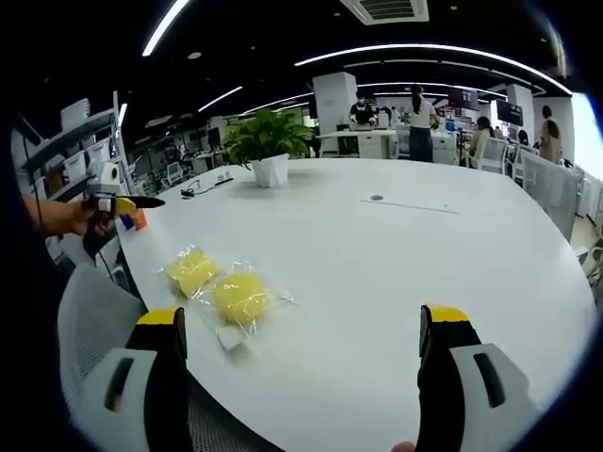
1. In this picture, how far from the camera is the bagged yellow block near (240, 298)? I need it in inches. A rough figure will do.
10 in or so.
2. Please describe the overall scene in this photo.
The photo shows a large white table in an open office, with yellow items in clear plastic wrapping and a potted green plant on it. A hand holding a black and yellow device is visible at the left, and gripper jaws with yellow tips appear at the bottom. Several people, desks and bright ceiling lights can be seen in the background.
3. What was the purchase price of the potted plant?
The photo cannot show that.
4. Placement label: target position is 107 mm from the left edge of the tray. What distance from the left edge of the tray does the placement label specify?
The label specifies 107 mm from the left edge of the tray.
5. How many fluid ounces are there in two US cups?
16 US fluid ounces.
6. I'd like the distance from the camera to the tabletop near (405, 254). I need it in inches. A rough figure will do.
That's 13 in.
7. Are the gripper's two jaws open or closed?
The gripper's two jaws are open.
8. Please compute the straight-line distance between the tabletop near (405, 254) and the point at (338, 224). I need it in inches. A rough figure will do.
Around 7 in.
